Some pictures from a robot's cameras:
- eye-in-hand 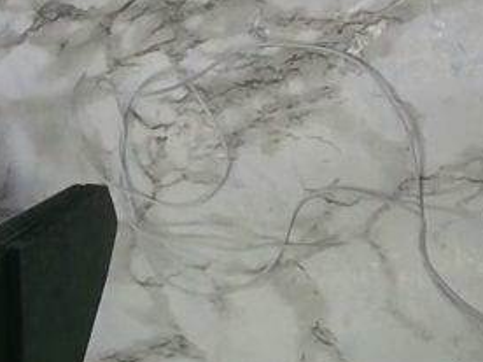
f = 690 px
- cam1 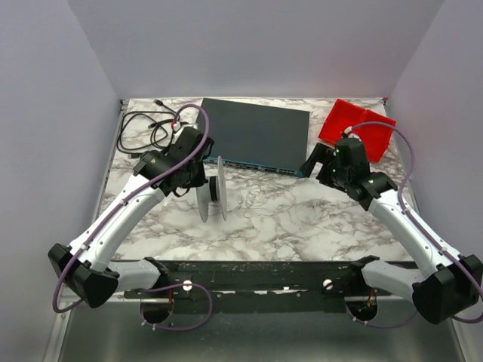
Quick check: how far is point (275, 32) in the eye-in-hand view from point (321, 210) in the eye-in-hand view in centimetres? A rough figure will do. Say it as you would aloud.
Nine centimetres.
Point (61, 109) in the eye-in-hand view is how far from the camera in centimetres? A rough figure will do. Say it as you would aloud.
Forty-one centimetres.
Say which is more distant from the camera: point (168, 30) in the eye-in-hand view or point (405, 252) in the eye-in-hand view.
Point (168, 30) in the eye-in-hand view.
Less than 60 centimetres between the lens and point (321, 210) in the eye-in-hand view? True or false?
True.
